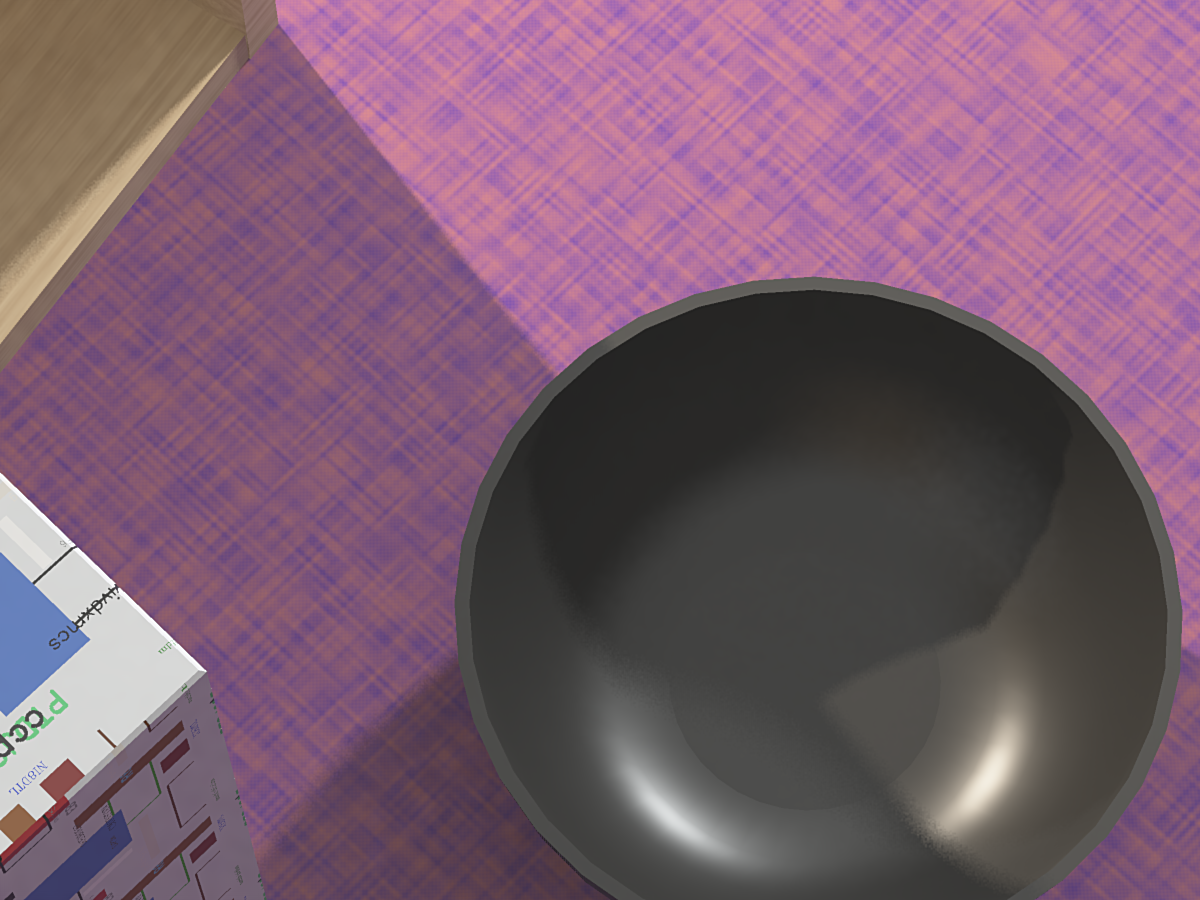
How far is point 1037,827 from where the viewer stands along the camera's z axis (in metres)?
0.767

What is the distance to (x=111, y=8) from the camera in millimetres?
848

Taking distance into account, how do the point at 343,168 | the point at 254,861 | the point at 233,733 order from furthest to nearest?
the point at 343,168, the point at 233,733, the point at 254,861

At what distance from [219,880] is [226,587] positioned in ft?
0.527

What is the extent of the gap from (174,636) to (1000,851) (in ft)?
0.594

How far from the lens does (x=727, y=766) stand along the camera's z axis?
0.789m

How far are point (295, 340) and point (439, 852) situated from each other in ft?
0.399

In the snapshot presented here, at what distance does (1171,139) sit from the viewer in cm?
85.1

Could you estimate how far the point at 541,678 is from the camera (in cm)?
78.1

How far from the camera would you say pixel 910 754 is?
0.790 meters

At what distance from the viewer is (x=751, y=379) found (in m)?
0.800

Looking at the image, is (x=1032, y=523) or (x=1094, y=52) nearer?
(x=1032, y=523)

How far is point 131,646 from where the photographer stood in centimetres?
56.9

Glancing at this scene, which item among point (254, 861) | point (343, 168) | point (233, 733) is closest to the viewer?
point (254, 861)

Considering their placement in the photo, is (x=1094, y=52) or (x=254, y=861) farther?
(x=1094, y=52)

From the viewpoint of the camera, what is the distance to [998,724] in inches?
31.13

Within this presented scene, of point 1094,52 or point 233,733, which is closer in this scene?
point 233,733

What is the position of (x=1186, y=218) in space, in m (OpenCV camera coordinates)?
(0.131, -0.052, 0.843)

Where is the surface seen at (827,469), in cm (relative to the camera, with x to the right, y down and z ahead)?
(4.9, 0.4, 80.9)

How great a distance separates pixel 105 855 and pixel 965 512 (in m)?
0.266

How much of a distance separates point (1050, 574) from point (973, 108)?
121 millimetres

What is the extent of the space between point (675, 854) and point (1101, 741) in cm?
9.0

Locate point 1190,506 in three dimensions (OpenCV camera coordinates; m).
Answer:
(0.128, 0.012, 0.817)
